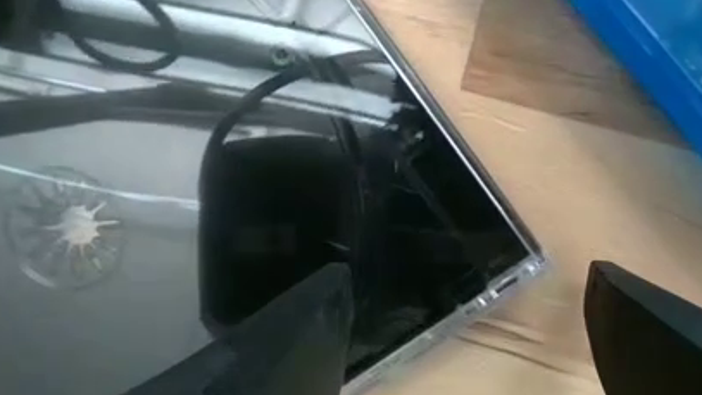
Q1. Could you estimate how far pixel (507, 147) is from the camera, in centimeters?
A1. 11.1 centimeters.

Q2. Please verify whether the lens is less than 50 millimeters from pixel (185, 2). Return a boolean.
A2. False

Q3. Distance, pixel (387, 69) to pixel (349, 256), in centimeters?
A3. 3.9 centimeters.

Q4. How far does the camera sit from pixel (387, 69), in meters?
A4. 0.112 meters.

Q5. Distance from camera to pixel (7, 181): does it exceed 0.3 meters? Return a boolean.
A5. False

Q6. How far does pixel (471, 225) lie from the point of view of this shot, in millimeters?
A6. 113 millimeters.

